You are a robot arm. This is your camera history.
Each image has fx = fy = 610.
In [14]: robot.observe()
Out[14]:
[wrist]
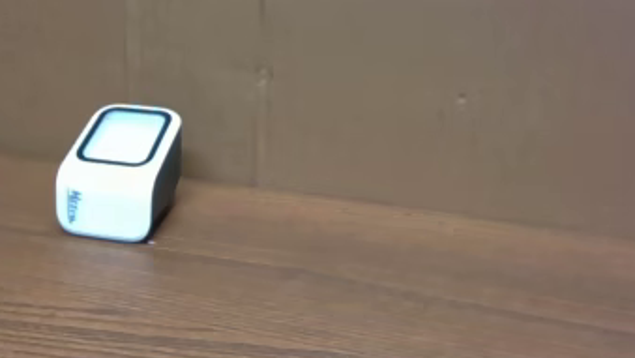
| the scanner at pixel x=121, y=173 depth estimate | 50.0 cm |
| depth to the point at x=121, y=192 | 49.5 cm |
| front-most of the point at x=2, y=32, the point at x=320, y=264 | the point at x=320, y=264 |
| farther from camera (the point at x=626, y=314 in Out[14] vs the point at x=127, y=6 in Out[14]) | the point at x=127, y=6 in Out[14] |
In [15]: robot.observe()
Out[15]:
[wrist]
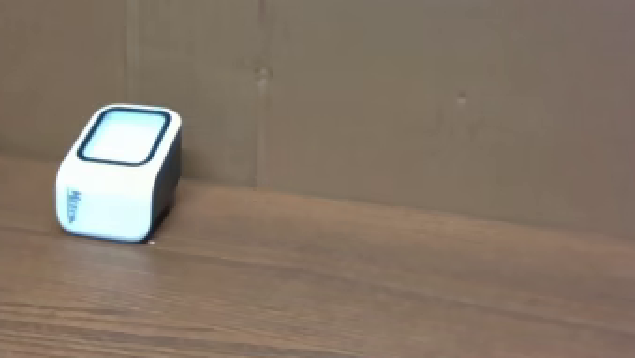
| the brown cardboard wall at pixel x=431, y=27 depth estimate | 56.7 cm |
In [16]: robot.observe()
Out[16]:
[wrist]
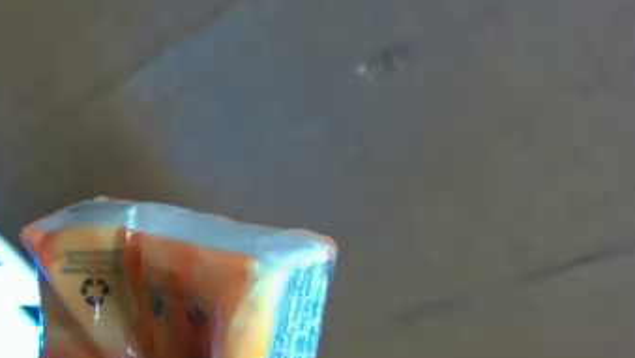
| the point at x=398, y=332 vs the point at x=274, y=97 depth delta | 3.4 cm |
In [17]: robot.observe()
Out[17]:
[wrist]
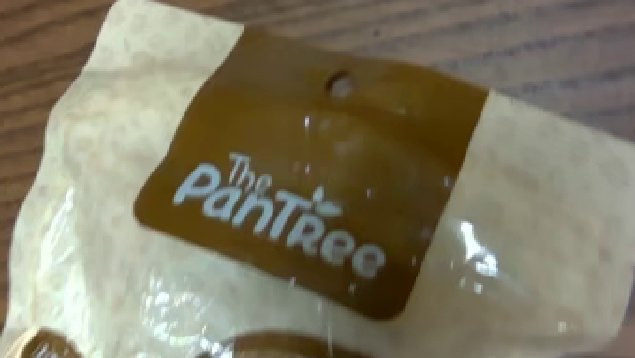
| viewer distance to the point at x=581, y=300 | 14.8 cm |
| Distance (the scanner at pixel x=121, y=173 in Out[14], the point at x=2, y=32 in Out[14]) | 27.9 cm |
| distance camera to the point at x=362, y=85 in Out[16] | 21.5 cm |
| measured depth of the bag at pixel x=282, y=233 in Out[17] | 13.9 cm |
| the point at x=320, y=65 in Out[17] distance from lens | 16.6 cm |
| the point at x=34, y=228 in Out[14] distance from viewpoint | 52.3 cm |
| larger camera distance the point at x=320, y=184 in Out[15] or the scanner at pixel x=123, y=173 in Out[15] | the point at x=320, y=184 in Out[15] |
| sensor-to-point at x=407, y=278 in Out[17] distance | 13.9 cm |
